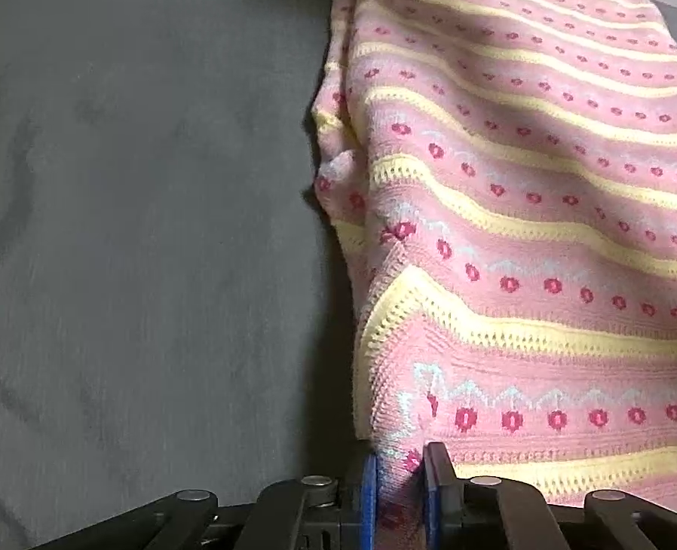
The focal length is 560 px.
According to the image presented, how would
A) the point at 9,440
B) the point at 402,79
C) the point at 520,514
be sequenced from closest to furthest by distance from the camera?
the point at 520,514 → the point at 9,440 → the point at 402,79

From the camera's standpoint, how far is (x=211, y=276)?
0.25m

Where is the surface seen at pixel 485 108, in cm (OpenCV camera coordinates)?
(7.4, -8.7, 28.0)

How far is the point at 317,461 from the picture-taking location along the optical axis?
0.20 meters

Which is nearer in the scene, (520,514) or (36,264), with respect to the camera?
(520,514)

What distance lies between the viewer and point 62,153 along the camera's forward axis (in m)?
0.28

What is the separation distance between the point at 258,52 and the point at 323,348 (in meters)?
0.21

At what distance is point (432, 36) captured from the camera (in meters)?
0.32

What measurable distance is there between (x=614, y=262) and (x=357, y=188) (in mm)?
118

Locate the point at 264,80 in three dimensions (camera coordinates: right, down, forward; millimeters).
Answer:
(-47, -118, 330)

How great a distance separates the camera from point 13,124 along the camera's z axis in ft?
0.94

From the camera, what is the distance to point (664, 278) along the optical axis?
0.728 ft

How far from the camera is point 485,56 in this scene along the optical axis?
1.006 ft

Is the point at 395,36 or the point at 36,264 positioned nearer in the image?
the point at 36,264

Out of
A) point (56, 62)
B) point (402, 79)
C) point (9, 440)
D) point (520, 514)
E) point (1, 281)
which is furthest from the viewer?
point (56, 62)

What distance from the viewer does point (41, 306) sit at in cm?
22.6

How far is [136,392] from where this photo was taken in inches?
8.30

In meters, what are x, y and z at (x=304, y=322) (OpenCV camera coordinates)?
(-0.014, 0.020, 0.238)

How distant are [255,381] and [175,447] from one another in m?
0.04

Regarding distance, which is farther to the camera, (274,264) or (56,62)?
(56,62)

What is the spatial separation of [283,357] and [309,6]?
0.28 m

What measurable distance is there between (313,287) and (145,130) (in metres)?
0.14

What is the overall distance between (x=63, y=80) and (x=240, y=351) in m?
0.22
